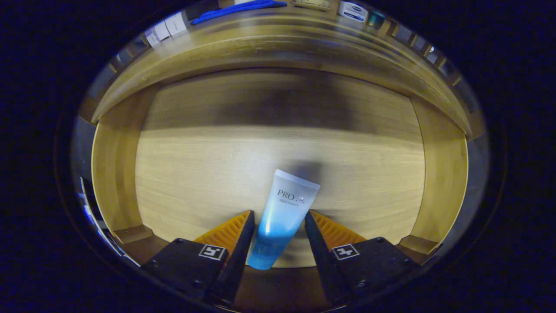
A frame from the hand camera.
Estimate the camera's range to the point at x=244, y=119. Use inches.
5.7 inches

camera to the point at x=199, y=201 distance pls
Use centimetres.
13.7 centimetres

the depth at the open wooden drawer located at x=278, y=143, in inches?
5.6 inches

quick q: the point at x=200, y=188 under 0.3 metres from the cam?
yes

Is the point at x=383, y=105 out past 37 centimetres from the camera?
no

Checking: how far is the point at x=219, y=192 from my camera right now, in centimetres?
13.8 centimetres

